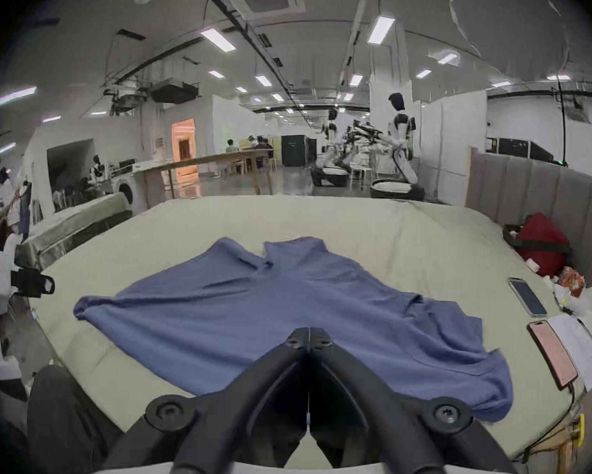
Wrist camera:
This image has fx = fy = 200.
Q: The point at (327, 298) is less than 2 ft from camera, true? Return a boolean.
A: true
Q: At what distance from the camera does the point at (250, 191) appear? (in feet)
A: 13.5
Q: How far apart are the point at (369, 318) and the point at (250, 191) in real space, point to point? (in feet)
A: 13.6
